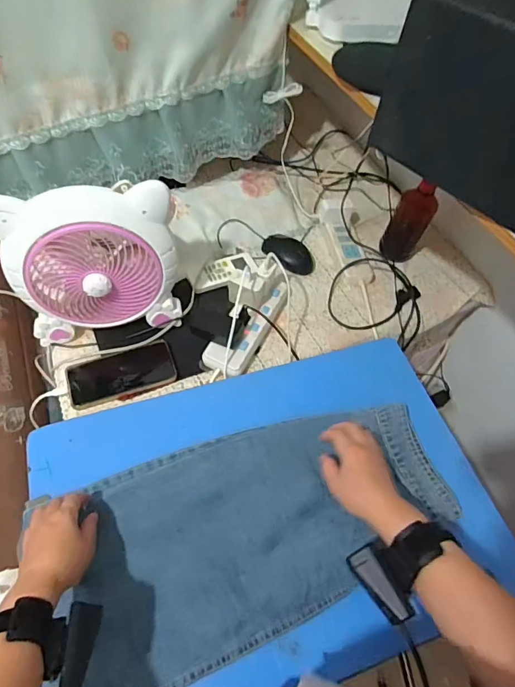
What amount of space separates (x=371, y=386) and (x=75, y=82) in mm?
657

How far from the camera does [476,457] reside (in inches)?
39.43

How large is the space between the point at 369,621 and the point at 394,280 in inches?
22.17

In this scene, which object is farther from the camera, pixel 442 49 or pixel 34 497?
pixel 34 497

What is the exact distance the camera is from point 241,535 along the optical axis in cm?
53.3

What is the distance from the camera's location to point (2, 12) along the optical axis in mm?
540

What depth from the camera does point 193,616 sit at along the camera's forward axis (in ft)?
1.621

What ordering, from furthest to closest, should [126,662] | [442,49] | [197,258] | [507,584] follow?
[197,258] > [507,584] > [126,662] > [442,49]

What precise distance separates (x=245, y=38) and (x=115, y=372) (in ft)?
2.070

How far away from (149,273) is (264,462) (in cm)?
31.9

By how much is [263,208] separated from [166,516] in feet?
1.951

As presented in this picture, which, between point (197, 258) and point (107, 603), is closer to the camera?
point (107, 603)

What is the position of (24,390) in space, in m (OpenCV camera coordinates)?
(-0.546, 0.108, 1.003)

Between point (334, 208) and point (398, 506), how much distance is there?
1.851 feet

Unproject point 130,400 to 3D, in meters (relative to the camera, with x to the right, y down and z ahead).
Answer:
(-0.195, 0.087, 0.662)

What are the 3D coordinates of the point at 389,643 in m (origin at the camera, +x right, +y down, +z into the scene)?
(0.145, 0.329, 0.486)

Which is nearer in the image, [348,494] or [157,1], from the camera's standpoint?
[348,494]

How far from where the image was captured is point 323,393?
700 mm

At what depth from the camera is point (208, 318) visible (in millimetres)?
767

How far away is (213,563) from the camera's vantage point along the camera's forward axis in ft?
1.708

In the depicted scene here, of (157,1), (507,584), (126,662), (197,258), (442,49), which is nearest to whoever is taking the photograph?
(442,49)

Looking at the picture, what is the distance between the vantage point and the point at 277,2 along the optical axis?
0.671 meters

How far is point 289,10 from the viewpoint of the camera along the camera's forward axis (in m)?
0.685
